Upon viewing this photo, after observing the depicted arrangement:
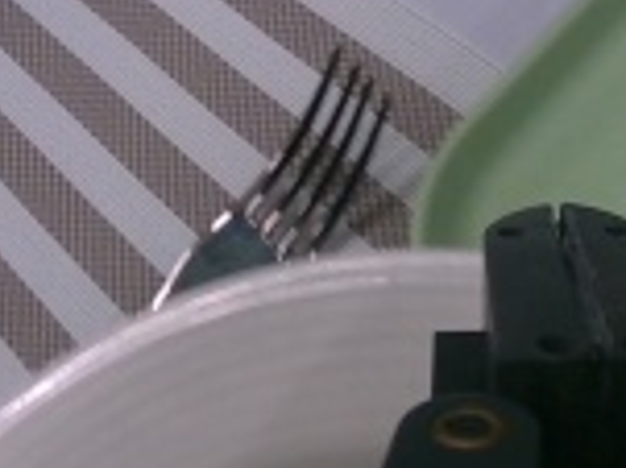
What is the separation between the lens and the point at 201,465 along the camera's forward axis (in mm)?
165

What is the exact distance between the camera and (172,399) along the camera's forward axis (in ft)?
0.54

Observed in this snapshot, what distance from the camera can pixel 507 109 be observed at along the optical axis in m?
0.19

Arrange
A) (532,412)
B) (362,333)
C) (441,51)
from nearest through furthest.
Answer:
(532,412) < (362,333) < (441,51)

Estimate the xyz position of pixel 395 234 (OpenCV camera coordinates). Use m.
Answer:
(0.018, 0.000, 0.192)

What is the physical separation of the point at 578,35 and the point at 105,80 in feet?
0.39

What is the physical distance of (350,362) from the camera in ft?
0.51

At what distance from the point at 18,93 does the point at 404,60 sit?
0.10 metres

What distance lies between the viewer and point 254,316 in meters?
0.16

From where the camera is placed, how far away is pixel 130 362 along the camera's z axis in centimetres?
16.6

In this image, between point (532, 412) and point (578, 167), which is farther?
point (578, 167)

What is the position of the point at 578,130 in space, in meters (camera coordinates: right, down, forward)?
(0.056, -0.022, 0.184)

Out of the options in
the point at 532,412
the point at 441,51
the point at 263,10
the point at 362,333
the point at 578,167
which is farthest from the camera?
the point at 263,10

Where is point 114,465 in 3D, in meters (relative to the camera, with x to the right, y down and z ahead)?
(-0.034, 0.041, 0.168)

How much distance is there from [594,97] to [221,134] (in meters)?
0.09

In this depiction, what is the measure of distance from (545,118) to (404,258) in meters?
0.06

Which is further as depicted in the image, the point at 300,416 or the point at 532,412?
the point at 300,416

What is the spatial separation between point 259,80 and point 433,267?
3.51 inches

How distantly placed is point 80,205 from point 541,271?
15.8 centimetres

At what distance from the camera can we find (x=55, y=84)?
244 millimetres

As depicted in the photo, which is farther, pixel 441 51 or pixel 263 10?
pixel 263 10

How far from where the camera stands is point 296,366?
0.16 metres

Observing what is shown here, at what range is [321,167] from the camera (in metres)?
0.21
